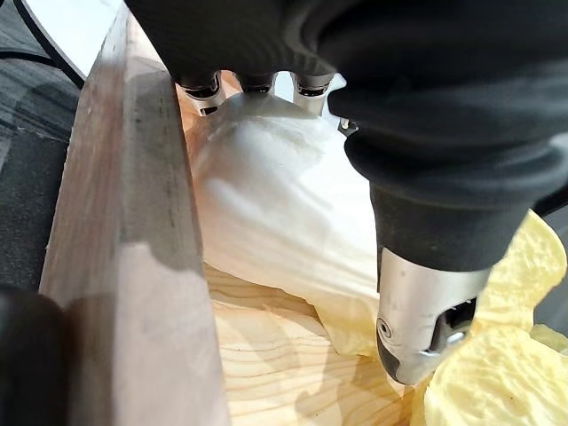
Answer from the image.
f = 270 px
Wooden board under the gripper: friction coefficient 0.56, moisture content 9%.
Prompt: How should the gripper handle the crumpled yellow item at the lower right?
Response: Grip it gently, since it looks thin and soft and could tear or crumple further.

Prompt: How far is the surface at x=111, y=166 from where the picture was taken? In cm, please.
Response: 9.1 cm

Prompt: distance from camera to the surface at x=90, y=149? In cm, please.
Response: 11.1 cm

Prompt: Kindly provide the distance between the point @ x=133, y=222 and the surface at x=90, y=149. In cm, please.
Response: 6.5 cm

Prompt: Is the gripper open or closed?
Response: The gripper looks open, with its fingers spread apart.

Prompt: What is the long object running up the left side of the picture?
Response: It is a wooden beam or board edge.

Prompt: Is the point @ x=133, y=222 at less than 20 cm from the camera? (Y/N)
Response: Y

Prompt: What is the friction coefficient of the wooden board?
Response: The friction coefficient of the wooden board is 0.56.

